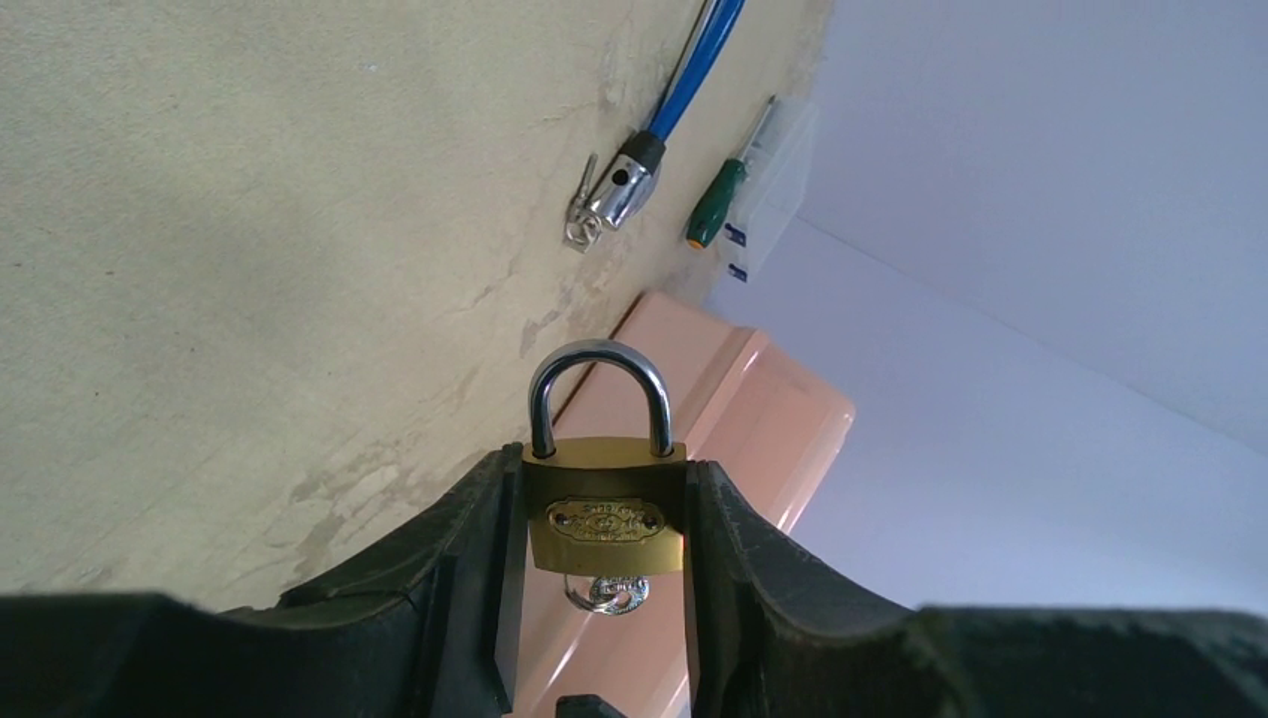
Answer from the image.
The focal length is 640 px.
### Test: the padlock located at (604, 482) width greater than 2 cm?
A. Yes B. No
A

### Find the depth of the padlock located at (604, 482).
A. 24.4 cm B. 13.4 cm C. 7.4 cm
B

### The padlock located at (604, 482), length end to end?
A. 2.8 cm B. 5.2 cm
B

